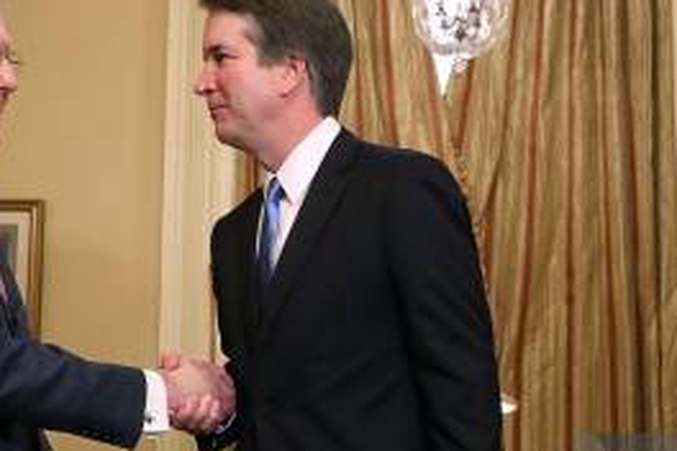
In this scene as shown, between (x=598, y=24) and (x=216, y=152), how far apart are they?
149cm

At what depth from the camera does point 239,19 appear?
6.24 ft

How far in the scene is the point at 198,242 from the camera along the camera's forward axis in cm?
481

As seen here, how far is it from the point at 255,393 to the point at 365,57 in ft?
10.9

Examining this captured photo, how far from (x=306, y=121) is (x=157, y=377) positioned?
416 mm

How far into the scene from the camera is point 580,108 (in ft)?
15.9

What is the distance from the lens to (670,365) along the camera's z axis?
4.62 meters

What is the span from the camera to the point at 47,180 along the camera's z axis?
4.98m

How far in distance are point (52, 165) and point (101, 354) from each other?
2.39 ft

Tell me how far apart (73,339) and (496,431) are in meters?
3.43

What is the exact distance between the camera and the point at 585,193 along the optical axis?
4814 millimetres

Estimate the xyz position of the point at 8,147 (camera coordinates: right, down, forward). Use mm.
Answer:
(-1211, -283, 5008)

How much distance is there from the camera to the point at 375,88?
4945mm

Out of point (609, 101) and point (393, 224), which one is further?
point (609, 101)

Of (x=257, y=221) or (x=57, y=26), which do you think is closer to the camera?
(x=257, y=221)

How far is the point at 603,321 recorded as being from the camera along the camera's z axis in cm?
469

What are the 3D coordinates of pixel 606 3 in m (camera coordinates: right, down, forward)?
(1.00, -0.82, 4.92)

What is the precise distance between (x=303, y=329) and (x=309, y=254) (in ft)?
0.34

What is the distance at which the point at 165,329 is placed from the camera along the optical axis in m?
4.78

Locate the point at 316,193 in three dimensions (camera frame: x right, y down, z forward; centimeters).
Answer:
(-3, -4, 180)
